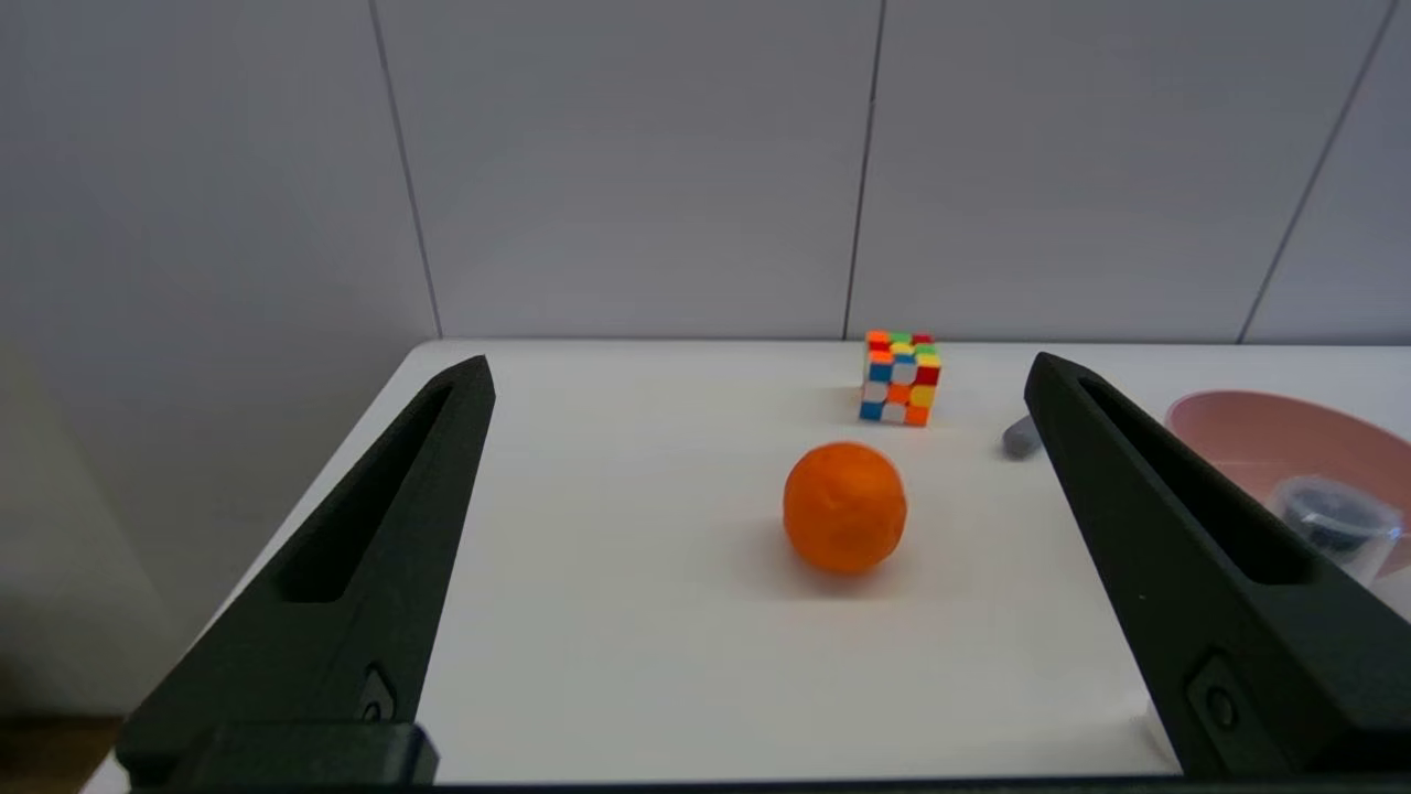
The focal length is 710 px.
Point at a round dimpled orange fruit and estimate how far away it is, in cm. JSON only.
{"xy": [844, 497], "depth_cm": 40.4}
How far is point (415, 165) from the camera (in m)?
0.61
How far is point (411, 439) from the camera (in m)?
0.10
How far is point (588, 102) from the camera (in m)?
0.59
